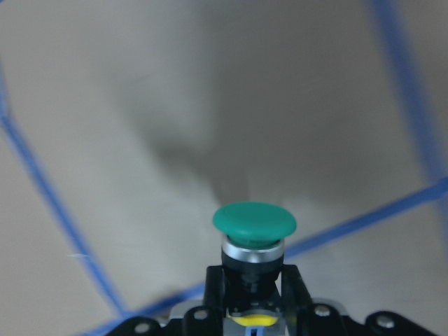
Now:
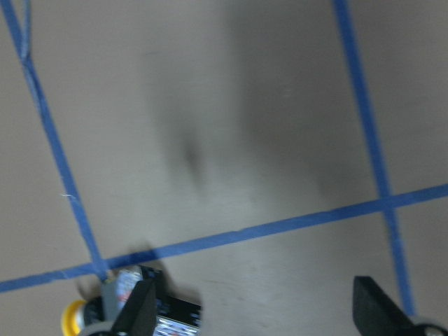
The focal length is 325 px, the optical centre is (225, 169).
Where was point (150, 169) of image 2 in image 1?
[154, 213]
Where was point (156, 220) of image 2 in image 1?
[172, 264]
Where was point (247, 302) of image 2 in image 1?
hidden
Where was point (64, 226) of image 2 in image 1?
[80, 285]
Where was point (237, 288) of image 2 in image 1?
hidden
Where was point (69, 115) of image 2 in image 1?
[60, 173]
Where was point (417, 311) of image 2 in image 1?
out of view
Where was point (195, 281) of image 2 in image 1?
hidden
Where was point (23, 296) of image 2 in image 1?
out of view
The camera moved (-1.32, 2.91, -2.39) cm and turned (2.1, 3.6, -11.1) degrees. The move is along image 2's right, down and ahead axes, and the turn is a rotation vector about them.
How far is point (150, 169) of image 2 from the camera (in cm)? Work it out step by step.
Same point in image 1: (154, 213)
Lens distortion: small
Corrected for the turn = (154, 213) rotated by (-2.1, -3.6, 11.1) degrees = (123, 209)
Parallax in y = 209 − 169 = 40 px
Pixels from centre = 209 − 169 = 40 px
Depth = (focal length × move down − pixels from centre × move ahead) ÷ parallax = (325 × 2.91 − 40 × (-2.39)) ÷ 40 = (945.75 − (-95.6)) ÷ 40 = 1041.35 ÷ 40 = 26.0 cm
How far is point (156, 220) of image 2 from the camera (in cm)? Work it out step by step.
Same point in image 1: (172, 264)
Lens distortion: small
Corrected for the turn = (172, 264) rotated by (-2.1, -3.6, 11.1) degrees = (131, 264)
Parallax in y = 264 − 220 = 44 px
Pixels from centre = 264 − 169 = 95 px
Depth = (focal length × move down − pixels from centre × move ahead) ÷ parallax = (325 × 2.91 − 95 × (-2.39)) ÷ 44 = (945.75 − (-227.05)) ÷ 44 = 1172.8 ÷ 44 = 26.7 cm
